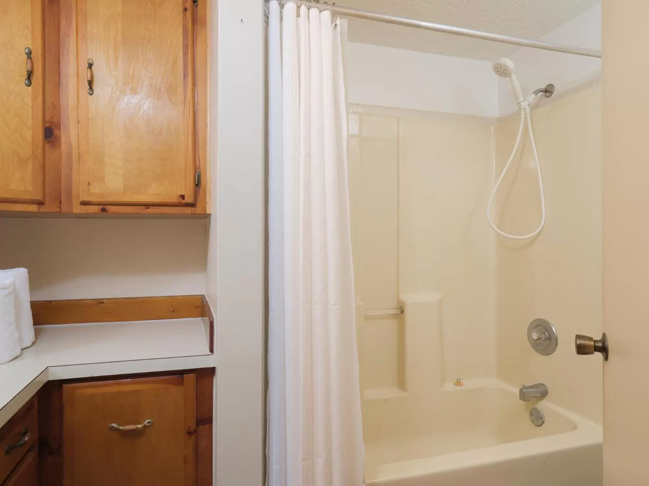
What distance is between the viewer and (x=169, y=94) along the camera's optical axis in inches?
51.6

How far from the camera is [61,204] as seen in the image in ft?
4.17

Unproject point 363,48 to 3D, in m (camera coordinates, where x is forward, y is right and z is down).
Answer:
(1.98, 0.20, -1.02)

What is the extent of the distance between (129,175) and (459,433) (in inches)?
77.7

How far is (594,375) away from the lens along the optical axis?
158 cm

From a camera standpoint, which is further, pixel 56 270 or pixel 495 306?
pixel 495 306

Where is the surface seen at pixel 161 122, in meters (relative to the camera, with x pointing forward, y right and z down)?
(1.31, -0.56, -0.42)

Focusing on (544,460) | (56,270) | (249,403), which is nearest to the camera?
(249,403)

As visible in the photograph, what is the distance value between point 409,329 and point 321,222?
3.61 feet

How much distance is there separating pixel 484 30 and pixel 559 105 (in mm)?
520

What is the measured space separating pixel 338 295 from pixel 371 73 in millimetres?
1380

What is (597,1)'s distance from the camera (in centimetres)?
161

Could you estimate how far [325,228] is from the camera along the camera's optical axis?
44.1 inches

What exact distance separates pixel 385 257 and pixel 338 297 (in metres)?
0.92

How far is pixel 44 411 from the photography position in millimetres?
1038

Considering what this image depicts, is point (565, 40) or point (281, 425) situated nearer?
point (281, 425)

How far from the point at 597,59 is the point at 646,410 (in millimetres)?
1548

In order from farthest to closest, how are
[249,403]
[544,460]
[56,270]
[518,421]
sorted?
1. [518,421]
2. [56,270]
3. [544,460]
4. [249,403]

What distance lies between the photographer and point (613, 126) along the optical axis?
0.78 metres

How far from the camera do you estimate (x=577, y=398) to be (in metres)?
1.65

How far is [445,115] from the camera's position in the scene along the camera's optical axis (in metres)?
2.09

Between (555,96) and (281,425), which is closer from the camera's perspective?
(281,425)

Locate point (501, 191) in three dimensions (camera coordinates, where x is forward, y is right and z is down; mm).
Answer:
(2125, 993, -287)
